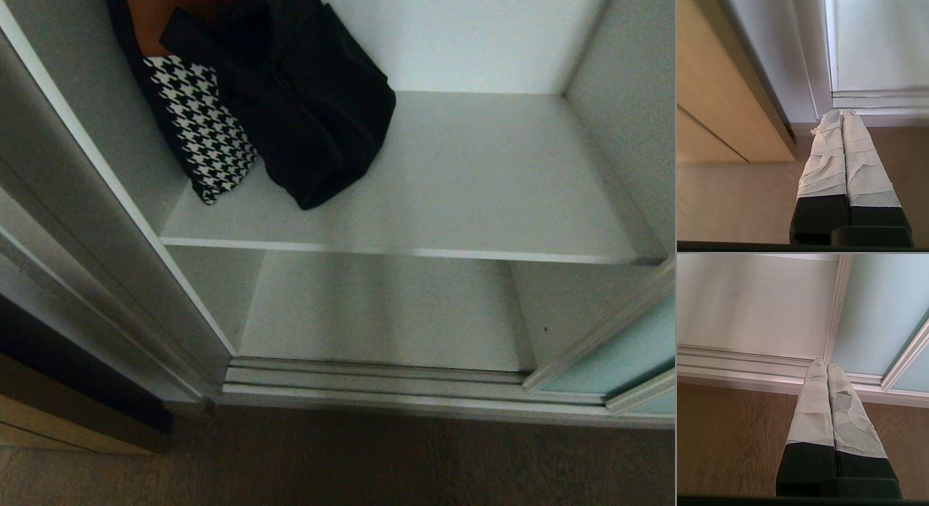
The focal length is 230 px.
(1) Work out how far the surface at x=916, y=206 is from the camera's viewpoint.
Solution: 0.612 metres
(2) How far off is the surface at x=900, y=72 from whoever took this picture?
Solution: 0.726 metres
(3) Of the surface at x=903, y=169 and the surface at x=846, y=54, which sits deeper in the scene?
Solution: The surface at x=846, y=54
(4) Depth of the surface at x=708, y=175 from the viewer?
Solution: 0.731 metres
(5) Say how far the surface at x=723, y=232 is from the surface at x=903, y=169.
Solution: 0.549 metres
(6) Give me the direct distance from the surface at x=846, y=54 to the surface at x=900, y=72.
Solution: 0.191 metres
